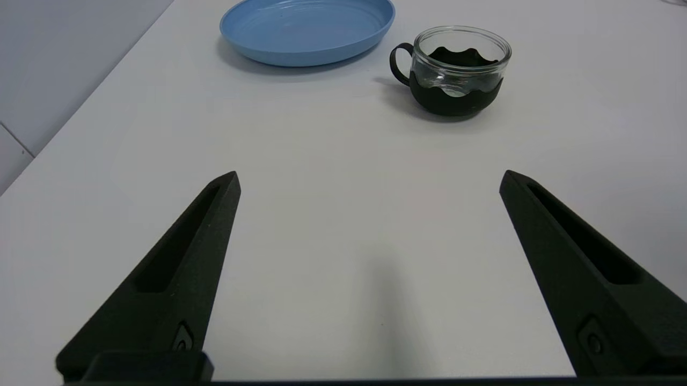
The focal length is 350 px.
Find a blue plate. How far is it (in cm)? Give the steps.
Position in the image: (307, 29)
Endpoints: (221, 33), (386, 33)
Size in the image = 386 - 221 = 165 px
Actual size ≈ 18.8 cm
Distance from the camera = focal length · actual size / size in the image = 350 · 18.8 / 165 = 39.9 cm
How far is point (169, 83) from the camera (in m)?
0.37
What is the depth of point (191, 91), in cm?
35.1
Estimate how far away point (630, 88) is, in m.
0.32
